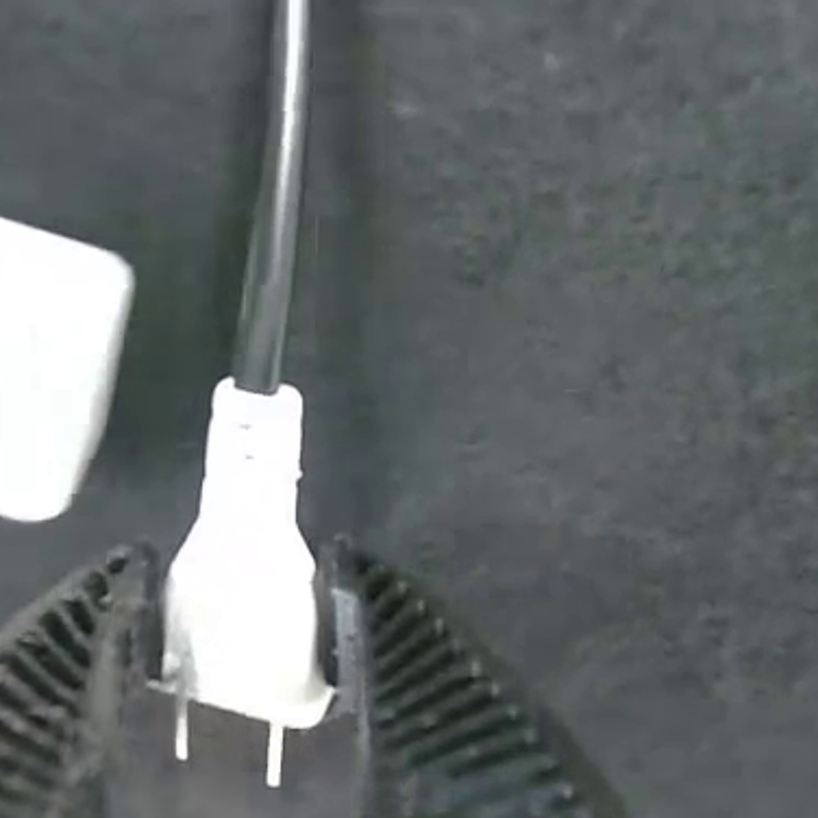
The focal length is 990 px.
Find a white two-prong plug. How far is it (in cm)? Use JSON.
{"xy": [240, 588], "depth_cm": 11.8}
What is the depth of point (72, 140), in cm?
11.5
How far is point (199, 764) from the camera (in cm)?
16.5
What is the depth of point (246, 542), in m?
0.117
